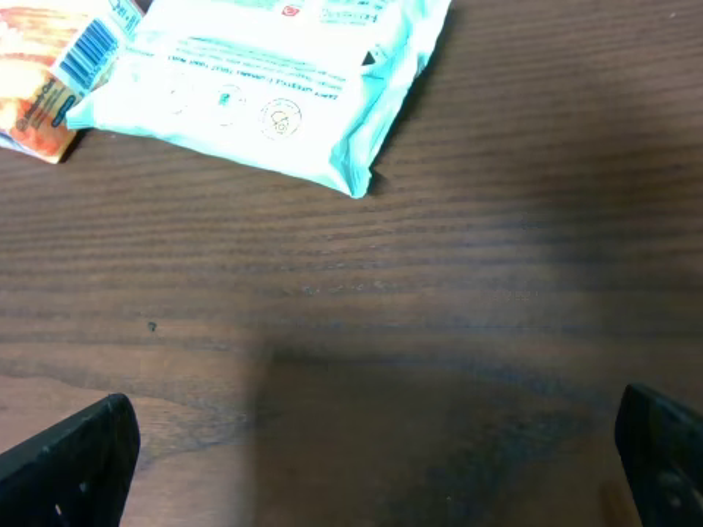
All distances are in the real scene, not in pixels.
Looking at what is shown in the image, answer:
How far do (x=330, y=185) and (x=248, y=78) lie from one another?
0.041 m

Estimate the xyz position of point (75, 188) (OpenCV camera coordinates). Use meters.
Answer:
(-0.101, -0.028, 0.177)

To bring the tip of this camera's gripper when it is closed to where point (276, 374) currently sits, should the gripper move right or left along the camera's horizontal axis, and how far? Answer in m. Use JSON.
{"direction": "left", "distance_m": 0.024}

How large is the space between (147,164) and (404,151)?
0.093 meters

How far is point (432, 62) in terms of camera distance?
6.43 inches

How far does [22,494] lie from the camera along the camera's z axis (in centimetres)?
6.7

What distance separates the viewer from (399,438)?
118mm

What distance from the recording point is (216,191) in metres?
0.162

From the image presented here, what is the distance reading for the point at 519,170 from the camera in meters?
0.140

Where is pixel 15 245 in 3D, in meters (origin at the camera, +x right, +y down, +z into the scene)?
(-0.119, -0.007, 0.172)

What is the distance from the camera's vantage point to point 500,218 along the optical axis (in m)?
0.135

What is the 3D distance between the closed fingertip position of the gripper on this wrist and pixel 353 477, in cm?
2.9

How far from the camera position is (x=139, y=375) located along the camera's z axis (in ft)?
0.464

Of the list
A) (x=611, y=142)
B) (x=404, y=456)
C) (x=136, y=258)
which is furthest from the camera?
(x=136, y=258)

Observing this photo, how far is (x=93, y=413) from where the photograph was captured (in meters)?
0.084

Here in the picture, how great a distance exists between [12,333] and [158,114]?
85mm

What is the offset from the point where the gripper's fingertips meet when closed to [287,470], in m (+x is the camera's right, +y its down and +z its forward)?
(-0.020, 0.018, 0.026)

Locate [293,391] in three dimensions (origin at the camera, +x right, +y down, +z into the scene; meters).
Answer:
(-0.015, 0.035, 0.129)

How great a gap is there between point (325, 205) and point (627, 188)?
8.8 centimetres

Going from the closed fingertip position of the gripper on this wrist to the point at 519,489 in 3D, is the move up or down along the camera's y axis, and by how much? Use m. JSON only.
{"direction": "down", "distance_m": 0.018}

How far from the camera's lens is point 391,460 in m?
0.117

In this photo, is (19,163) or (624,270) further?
(19,163)

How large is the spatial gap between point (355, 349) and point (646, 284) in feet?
0.255

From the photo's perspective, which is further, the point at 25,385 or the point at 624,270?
the point at 25,385

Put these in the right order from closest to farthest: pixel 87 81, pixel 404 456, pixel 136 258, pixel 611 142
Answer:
pixel 404 456
pixel 611 142
pixel 136 258
pixel 87 81

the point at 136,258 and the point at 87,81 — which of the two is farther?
the point at 87,81

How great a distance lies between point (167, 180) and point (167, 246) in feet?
0.086
